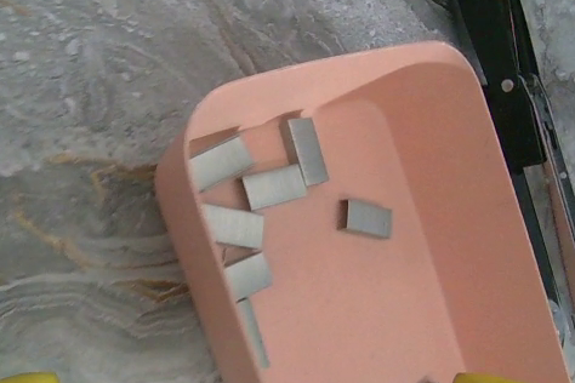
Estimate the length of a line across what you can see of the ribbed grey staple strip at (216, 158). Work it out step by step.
Actual size ≈ 1.3 cm
Endpoints: (211, 146), (227, 179)
Size in pixels = √((227 - 211)² + (179 - 146)²) = 37 px
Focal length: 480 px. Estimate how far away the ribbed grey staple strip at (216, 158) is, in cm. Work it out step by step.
Depth = focal length · actual size / size in pixels = 480 · 1.3 / 37 = 16.9 cm
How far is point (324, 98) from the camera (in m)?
0.185
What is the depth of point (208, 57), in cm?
17.5
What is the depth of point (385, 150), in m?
0.212
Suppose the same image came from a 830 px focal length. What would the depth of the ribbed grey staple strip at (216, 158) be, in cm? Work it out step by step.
Depth = focal length · actual size / size in pixels = 830 · 1.3 / 37 = 29.2 cm
